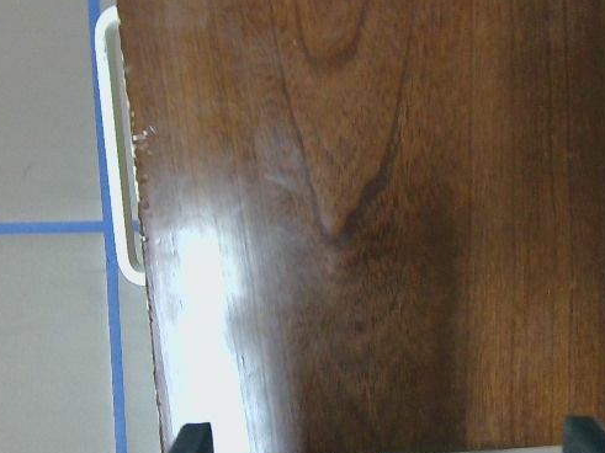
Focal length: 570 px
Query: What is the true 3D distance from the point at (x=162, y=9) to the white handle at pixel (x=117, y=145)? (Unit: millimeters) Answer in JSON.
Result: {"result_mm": 98}
